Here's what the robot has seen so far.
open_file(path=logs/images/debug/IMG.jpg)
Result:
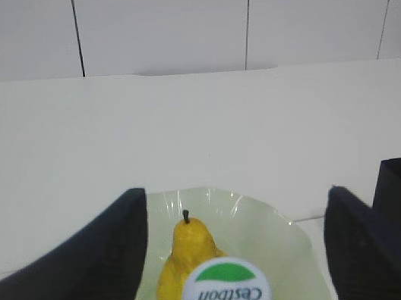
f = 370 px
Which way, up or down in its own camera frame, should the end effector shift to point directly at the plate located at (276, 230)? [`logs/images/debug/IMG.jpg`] down
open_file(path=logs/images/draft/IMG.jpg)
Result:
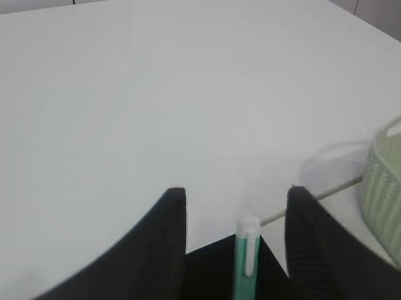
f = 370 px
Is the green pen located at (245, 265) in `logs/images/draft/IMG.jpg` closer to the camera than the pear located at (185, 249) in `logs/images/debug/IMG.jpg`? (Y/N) Y
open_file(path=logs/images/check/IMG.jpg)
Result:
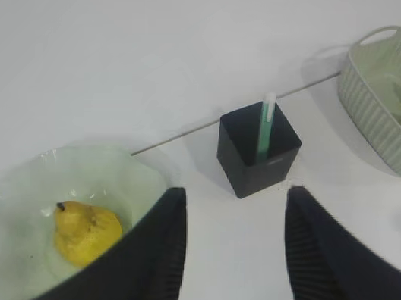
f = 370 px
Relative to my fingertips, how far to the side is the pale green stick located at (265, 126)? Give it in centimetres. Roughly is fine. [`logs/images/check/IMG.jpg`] right by 4
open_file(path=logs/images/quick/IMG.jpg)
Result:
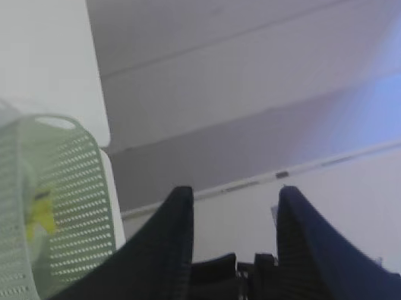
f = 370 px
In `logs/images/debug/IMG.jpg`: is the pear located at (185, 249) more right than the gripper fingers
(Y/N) N
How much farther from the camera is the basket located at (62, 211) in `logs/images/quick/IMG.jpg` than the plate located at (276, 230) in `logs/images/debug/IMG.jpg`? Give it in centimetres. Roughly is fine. 14
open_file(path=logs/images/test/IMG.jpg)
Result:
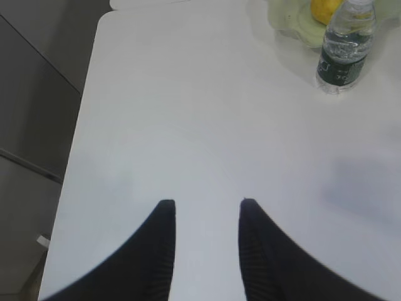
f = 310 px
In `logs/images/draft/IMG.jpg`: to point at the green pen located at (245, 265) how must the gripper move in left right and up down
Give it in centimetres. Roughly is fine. right by 1, down by 10
